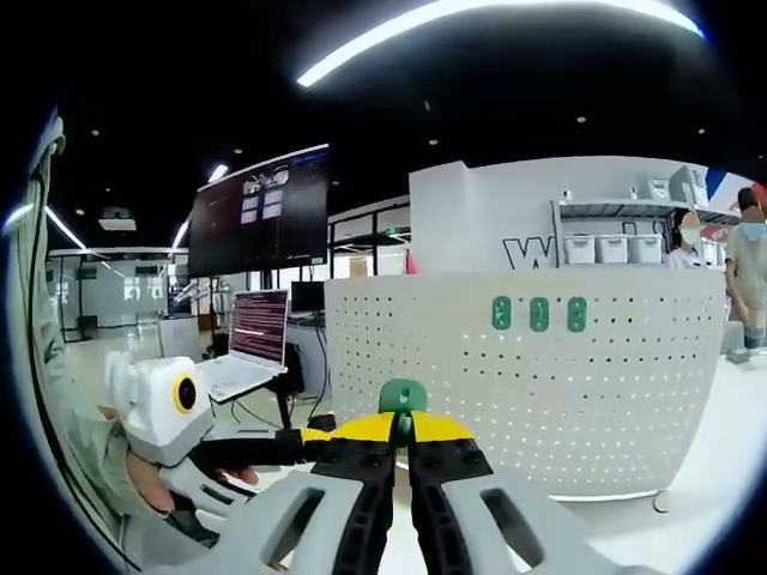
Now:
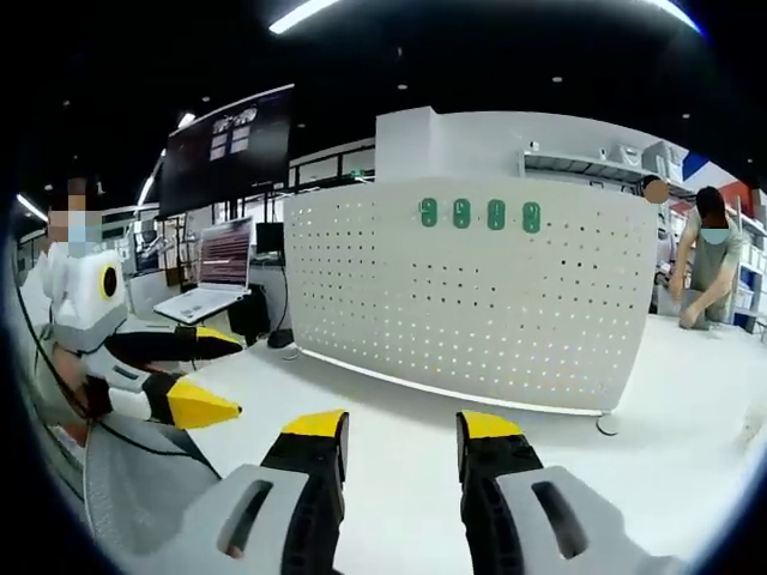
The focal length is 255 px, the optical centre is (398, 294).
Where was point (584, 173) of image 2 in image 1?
[616, 215]
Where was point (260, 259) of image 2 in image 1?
[295, 317]
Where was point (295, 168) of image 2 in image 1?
[331, 225]
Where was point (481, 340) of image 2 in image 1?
[549, 445]
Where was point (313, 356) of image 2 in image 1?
hidden
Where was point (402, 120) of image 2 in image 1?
[434, 176]
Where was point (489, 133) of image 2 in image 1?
[521, 184]
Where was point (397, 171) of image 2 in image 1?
[433, 228]
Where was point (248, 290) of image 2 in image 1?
[284, 368]
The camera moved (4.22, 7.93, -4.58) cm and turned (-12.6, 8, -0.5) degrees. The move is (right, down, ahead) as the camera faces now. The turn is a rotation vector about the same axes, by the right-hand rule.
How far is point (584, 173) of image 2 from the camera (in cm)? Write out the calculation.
In image 1: (616, 215)
Lens distortion: too large to triangulate
Depth by eye ≈ 189.7 cm
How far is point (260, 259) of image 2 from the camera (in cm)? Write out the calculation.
In image 1: (295, 317)
Lens distortion: too large to triangulate
Depth by eye ≈ 278.1 cm
